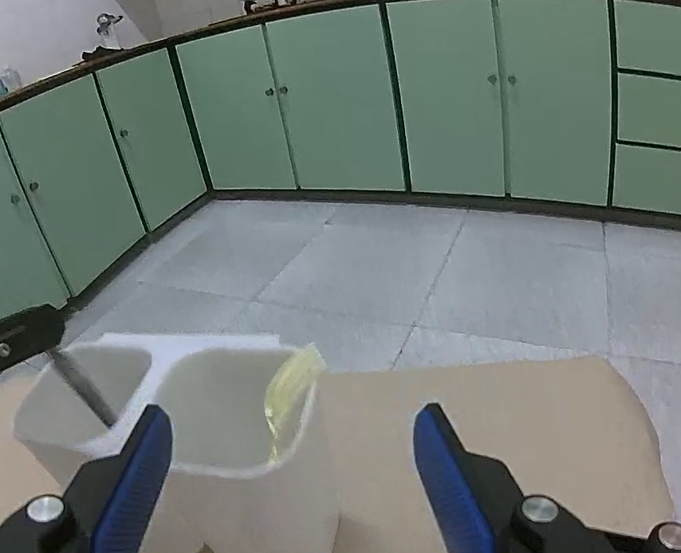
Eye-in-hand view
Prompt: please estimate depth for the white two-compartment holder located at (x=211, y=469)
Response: Maybe 6.3 in.

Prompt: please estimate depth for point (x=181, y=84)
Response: Maybe 74.4 in.

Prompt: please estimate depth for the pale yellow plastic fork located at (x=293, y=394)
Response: Maybe 7.7 in.

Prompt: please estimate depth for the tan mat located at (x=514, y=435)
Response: Maybe 11.6 in.

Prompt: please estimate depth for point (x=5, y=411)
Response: Maybe 14.6 in.

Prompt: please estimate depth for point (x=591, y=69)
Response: Maybe 48.9 in.

